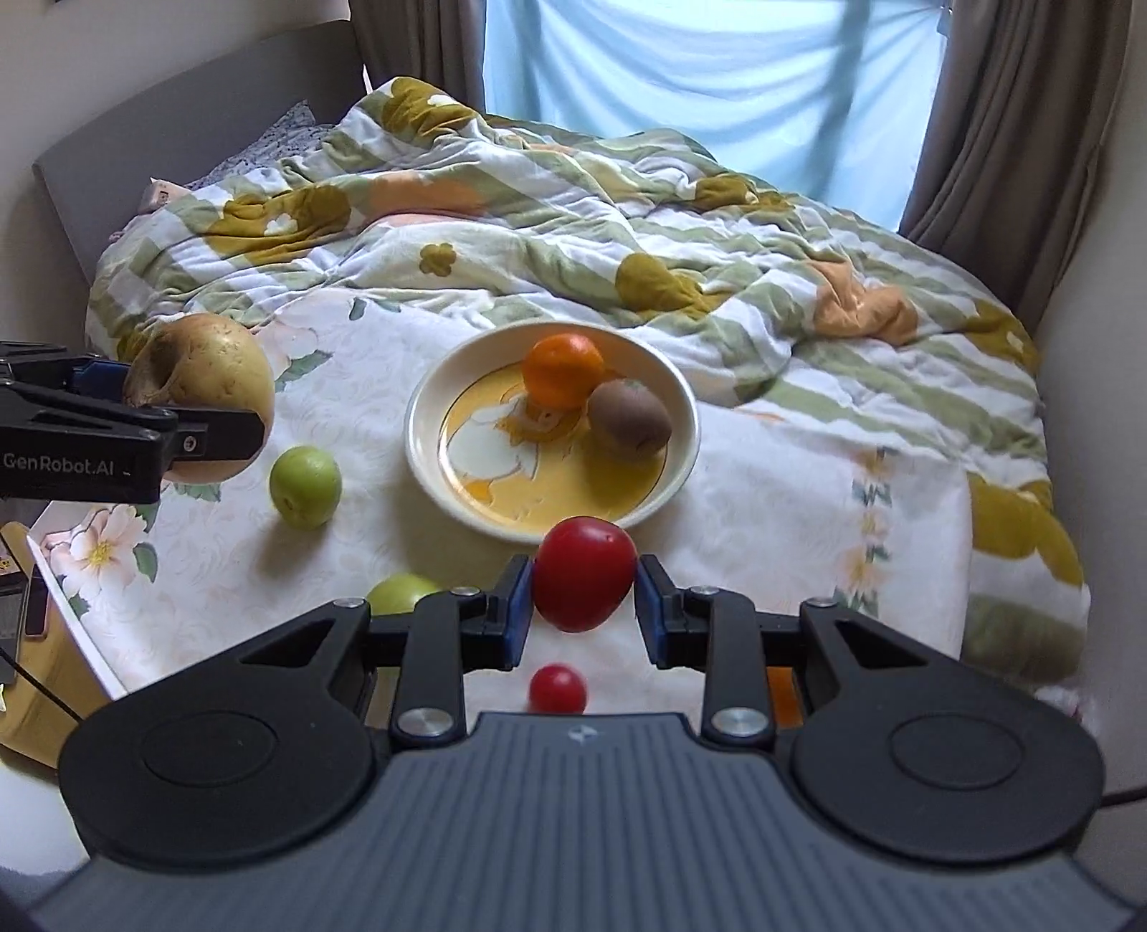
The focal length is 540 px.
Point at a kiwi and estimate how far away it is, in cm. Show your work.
Pixel: (629, 418)
Edges: (596, 388), (659, 451)
Span in pixels = √((659 − 596)² + (451 − 388)²) = 89 px
True span ≈ 5.9 cm
Distance = focal length × true span ÷ span in pixels = 540 × 5.9 ÷ 89 = 35.8 cm
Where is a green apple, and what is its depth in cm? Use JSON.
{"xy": [305, 488], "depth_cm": 29.5}
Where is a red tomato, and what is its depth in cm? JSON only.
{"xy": [585, 585], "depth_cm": 12.7}
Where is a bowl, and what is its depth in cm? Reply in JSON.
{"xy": [431, 459], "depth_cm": 34.0}
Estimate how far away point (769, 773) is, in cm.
4.7
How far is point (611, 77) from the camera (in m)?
1.267
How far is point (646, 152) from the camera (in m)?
1.098
